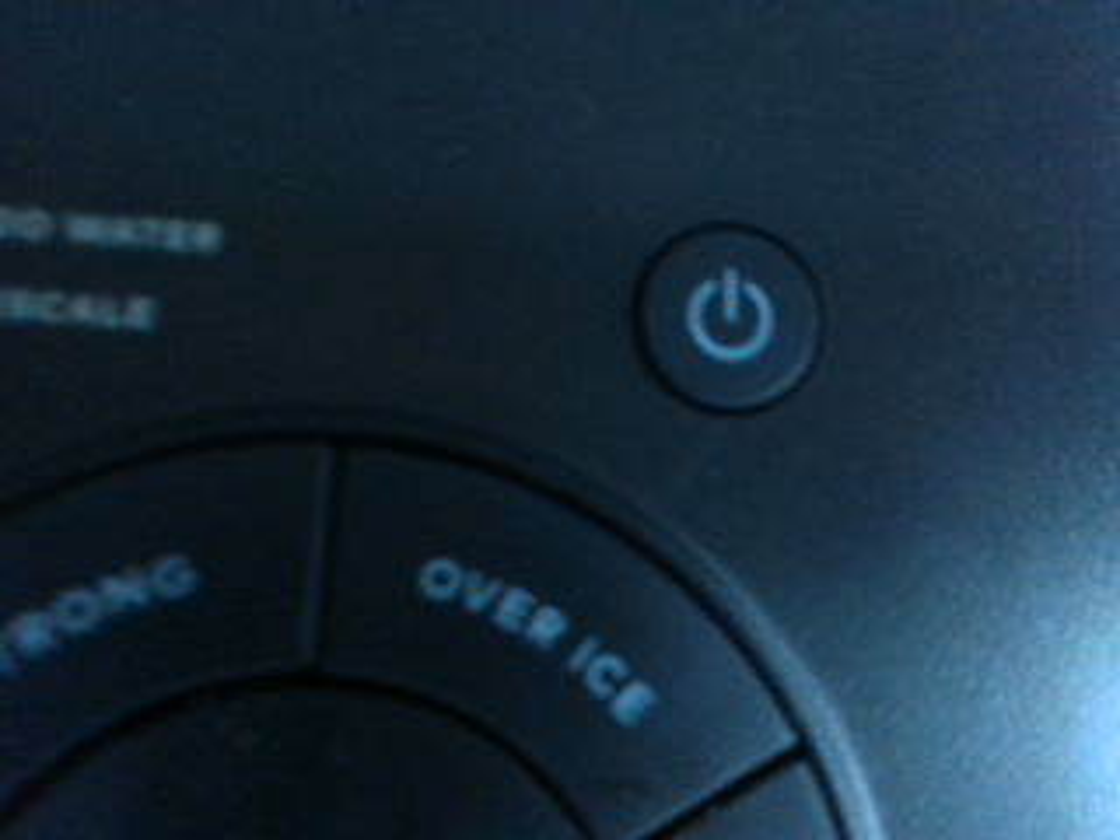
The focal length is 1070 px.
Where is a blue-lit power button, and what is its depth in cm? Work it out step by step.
Location: (729, 306)
Edge pixels: (642, 318), (820, 318)
Apparent size = 820 - 642 = 178 px
Physical size ≈ 1.2 cm
Depth = focal length × physical size / apparent size = 1070 × 1.2 / 178 = 7.2 cm
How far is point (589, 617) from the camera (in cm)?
6.3
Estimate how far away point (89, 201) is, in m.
0.063
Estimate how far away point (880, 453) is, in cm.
6.9
